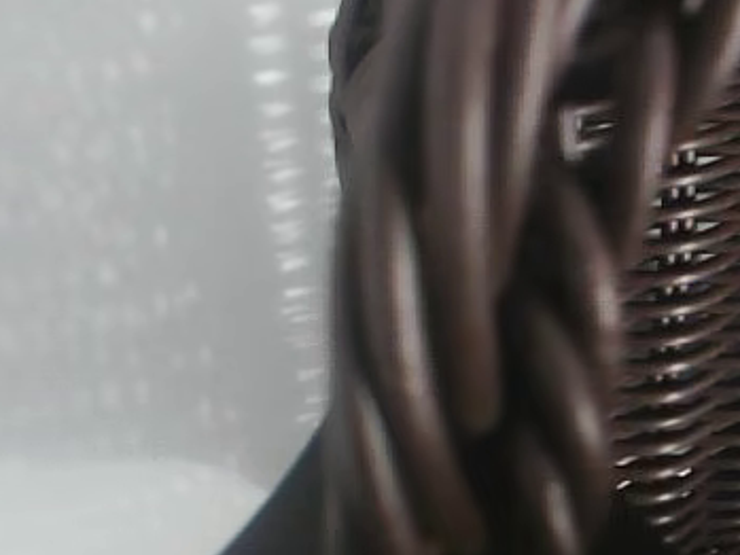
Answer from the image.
Q: Which is the closer of the two, pixel column 247, row 255 or pixel column 321, row 460?
A: Pixel column 321, row 460.
Q: What depth does the camera see pixel column 300, row 416 at?
A: Approx. 228 millimetres.
Q: How far off is pixel column 253, row 83 from whoever took this picture?
A: Approx. 203 millimetres.
Q: Please determine how far apart pixel column 223, row 104 and pixel column 321, row 460 are.
A: Approx. 117 millimetres.
Q: Find out if pixel column 168, row 424 is farther than 120 millimetres from the camera
A: Yes.
